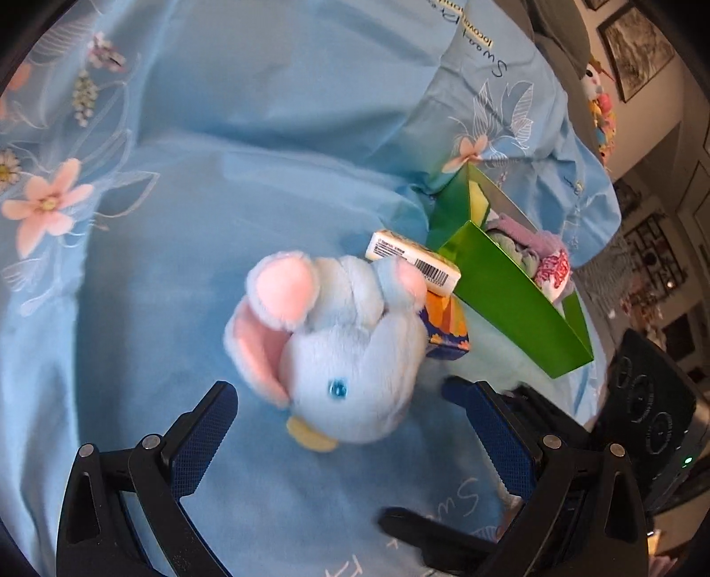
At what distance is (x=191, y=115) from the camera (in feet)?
0.57

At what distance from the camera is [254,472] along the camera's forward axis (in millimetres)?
115

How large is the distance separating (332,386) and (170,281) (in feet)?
0.39

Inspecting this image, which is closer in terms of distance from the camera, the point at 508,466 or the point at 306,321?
the point at 508,466

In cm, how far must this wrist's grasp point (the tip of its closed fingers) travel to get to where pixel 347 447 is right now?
5.3

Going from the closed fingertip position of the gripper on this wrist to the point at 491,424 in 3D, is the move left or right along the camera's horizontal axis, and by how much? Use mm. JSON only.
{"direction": "right", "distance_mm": 51}

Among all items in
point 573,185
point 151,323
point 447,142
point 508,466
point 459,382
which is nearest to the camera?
point 508,466

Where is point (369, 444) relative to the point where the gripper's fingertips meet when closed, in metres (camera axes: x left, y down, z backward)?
(-0.011, 0.053, -0.021)

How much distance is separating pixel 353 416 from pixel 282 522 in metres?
0.08

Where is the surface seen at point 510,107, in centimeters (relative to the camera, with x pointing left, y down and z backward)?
(-22.3, -27.6, -26.4)

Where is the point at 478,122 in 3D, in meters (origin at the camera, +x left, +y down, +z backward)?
(-0.161, -0.231, -0.267)

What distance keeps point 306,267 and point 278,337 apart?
0.115 ft

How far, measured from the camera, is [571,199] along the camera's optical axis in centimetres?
46.4

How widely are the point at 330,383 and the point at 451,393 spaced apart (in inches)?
3.98

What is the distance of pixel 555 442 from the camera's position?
61mm

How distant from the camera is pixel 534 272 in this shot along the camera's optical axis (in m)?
0.26

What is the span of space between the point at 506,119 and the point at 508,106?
0.80 inches

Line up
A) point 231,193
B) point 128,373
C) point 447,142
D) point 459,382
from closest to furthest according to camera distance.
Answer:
point 128,373
point 459,382
point 231,193
point 447,142

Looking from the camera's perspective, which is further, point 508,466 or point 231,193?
point 231,193

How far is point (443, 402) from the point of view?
0.630 feet

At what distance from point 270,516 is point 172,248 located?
17.3cm

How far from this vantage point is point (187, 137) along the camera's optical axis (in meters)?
0.19

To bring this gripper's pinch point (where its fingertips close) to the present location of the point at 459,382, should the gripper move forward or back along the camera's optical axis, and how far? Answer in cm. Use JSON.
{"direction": "forward", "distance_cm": 3.6}

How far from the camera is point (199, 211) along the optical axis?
6.91 inches

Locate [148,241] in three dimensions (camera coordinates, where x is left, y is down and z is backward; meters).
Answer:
(0.136, -0.041, -0.142)

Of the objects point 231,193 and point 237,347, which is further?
point 231,193

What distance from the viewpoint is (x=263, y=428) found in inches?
5.13
